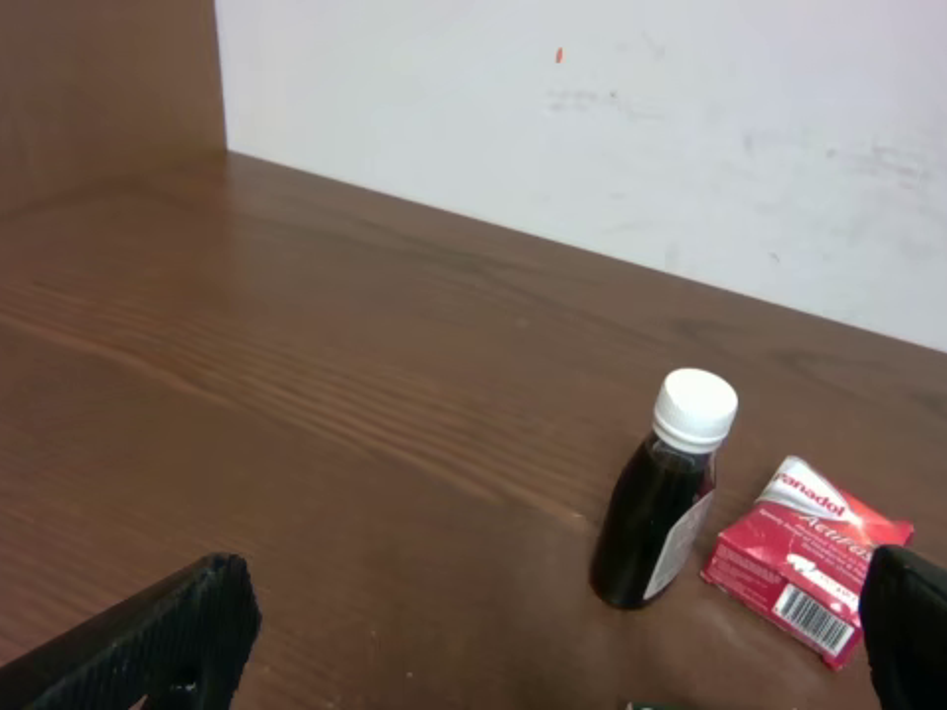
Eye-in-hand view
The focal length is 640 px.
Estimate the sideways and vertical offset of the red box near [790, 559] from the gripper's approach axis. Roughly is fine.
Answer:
4 inches to the right, 5 inches down
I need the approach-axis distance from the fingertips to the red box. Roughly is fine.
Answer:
6 inches
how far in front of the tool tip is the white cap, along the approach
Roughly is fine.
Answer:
5 inches
